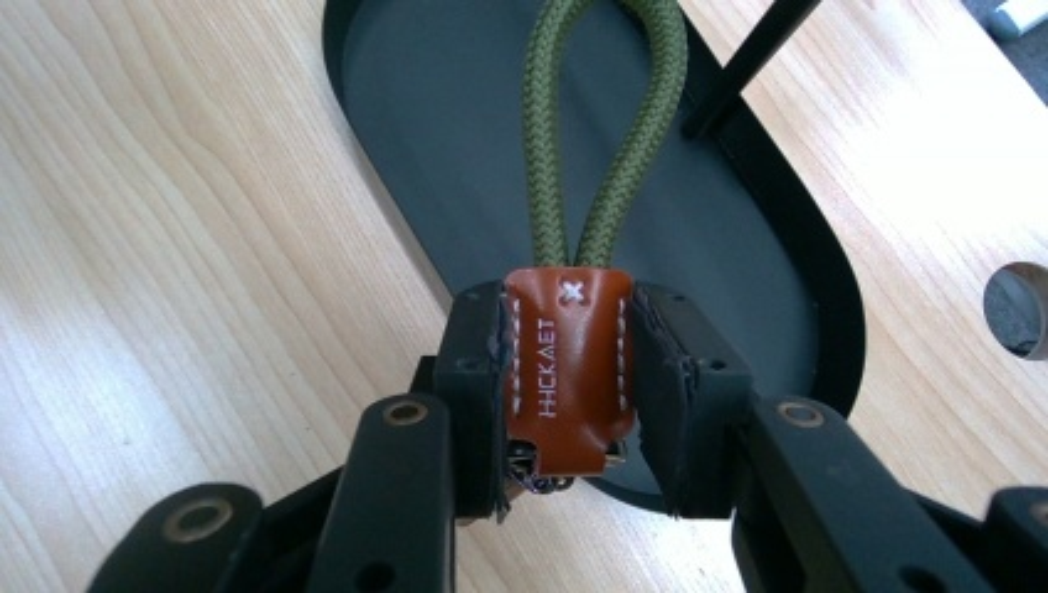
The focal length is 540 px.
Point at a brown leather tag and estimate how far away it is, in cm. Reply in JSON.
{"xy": [569, 374], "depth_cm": 9.3}
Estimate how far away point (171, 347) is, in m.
0.230
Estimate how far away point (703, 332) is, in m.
0.082
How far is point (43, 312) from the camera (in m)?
0.228
